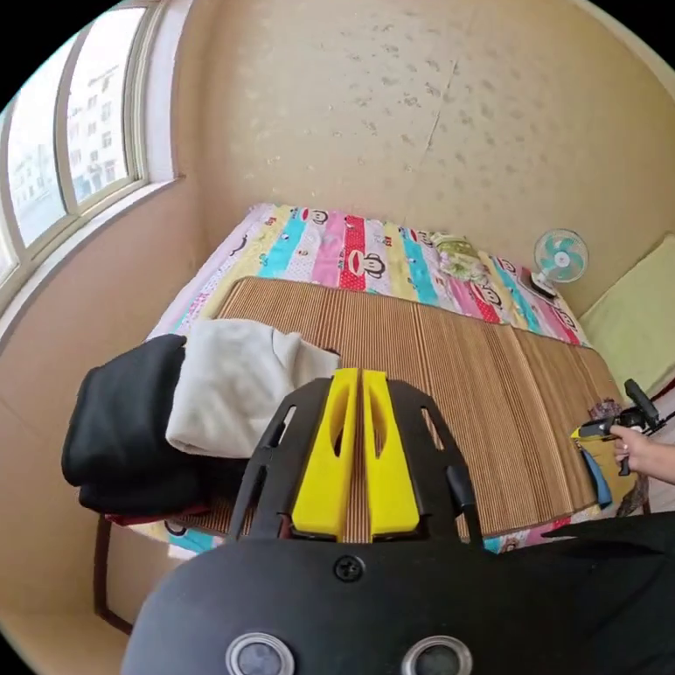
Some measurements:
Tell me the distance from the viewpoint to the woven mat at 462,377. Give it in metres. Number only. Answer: 0.754
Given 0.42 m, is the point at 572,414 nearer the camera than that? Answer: no
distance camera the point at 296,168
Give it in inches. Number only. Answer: 55.0
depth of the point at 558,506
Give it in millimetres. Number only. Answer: 441
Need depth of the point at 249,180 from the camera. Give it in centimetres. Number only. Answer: 146.9
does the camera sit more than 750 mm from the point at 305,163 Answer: yes
